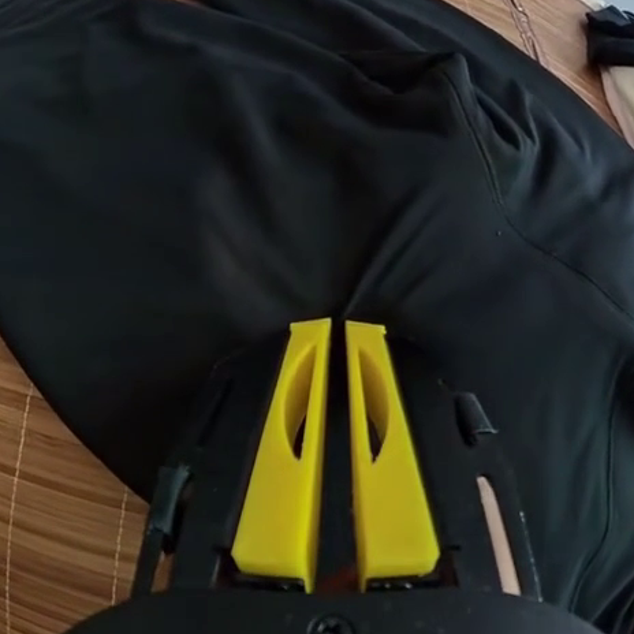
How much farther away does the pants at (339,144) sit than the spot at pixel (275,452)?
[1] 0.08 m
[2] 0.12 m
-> [2]
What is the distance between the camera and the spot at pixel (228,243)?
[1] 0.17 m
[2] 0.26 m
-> [1]
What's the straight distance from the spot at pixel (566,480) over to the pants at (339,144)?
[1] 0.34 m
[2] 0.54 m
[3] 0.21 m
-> [3]
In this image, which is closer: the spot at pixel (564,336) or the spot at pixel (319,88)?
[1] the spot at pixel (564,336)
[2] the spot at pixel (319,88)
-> [1]
